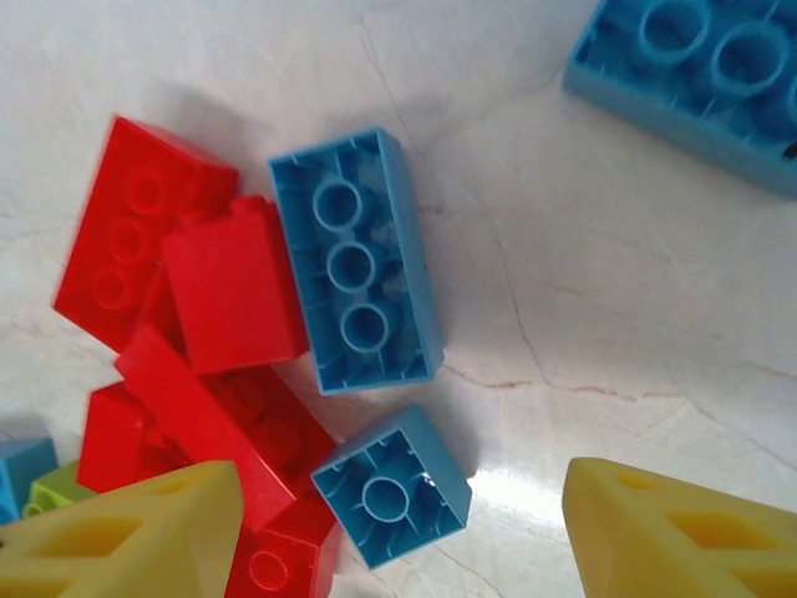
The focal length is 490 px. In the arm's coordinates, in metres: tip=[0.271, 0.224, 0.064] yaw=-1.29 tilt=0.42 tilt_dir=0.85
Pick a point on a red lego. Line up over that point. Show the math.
Red lego: at (228, 267)
Where the gripper would land: (443, 397)
Gap right in the image ≈ -0.050 m
Gap up in the image ≈ 0.040 m
Image right, in the arm's axes = (cos(yaw), sin(yaw)) = (cos(-1.29), sin(-1.29)) = (0.277, -0.961)
Image up, in the arm's axes = (-sin(yaw), cos(yaw)) = (0.961, 0.277)
Move = gap right × image right + gap up × image up = -0.050 × (0.277, -0.961) + 0.040 × (0.961, 0.277) = (0.025, 0.059) m
Goal = tip + move = (0.271, 0.224) + (0.025, 0.059) = (0.296, 0.283) m
Distance to move = √(0.025² + 0.059²) = 0.064 m
Lined up before moving (within 0.02 m)? 0.064 ≥ 0.02, so no
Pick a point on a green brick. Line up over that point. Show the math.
Green brick: at (56, 488)
Where the gripper would land: (443, 397)
Gap right in the image ≈ -0.134 m
Gap up in the image ≈ -0.037 m
Image right, in the arm's axes = (cos(yaw), sin(yaw)) = (cos(-1.29), sin(-1.29)) = (0.277, -0.961)
Image up, in the arm's axes = (-sin(yaw), cos(yaw)) = (0.961, 0.277)
Move = gap right × image right + gap up × image up = -0.134 × (0.277, -0.961) + (-0.037) × (0.961, 0.277) = (-0.073, 0.119) m
Goal = tip + move = (0.271, 0.224) + (-0.073, 0.119) = (0.198, 0.343) m
Distance to move = √((-0.073)² + 0.119²) = 0.140 m
Lined up before moving (within 0.02 m)? 0.140 ≥ 0.02, so no
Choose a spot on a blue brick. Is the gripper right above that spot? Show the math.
Blue brick: at (344, 192)
Where the gripper would land: (443, 397)
Gap right in the image ≈ -0.022 m
Gap up in the image ≈ 0.060 m
Image right, in the arm's axes = (cos(yaw), sin(yaw)) = (cos(-1.29), sin(-1.29)) = (0.277, -0.961)
Image up, in the arm's axes = (-sin(yaw), cos(yaw)) = (0.961, 0.277)
Move = gap right × image right + gap up × image up = -0.022 × (0.277, -0.961) + 0.060 × (0.961, 0.277) = (0.052, 0.038) m
Goal = tip + move = (0.271, 0.224) + (0.052, 0.038) = (0.323, 0.262) m
Distance to move = √(0.052² + 0.038²) = 0.064 m
Lined up (within 0.02 m)? 0.064 ≥ 0.02, so no
